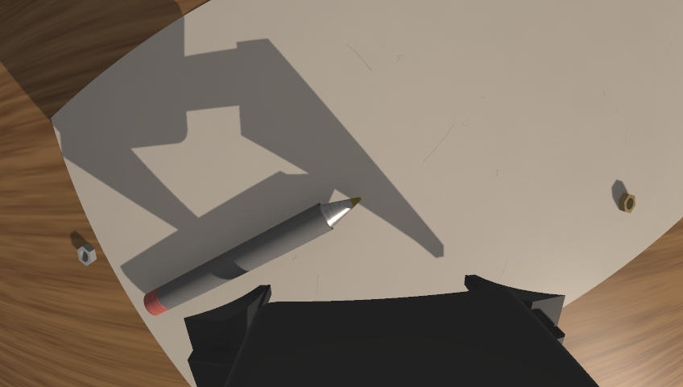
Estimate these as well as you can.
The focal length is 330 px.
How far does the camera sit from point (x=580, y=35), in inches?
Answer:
4.6
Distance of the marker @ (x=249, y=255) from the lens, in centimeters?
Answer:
12.4
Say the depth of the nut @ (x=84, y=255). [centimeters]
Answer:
13.5
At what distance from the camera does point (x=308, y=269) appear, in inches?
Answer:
5.4
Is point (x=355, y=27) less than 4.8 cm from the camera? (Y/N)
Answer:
N
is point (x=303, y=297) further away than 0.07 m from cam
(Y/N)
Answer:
Y
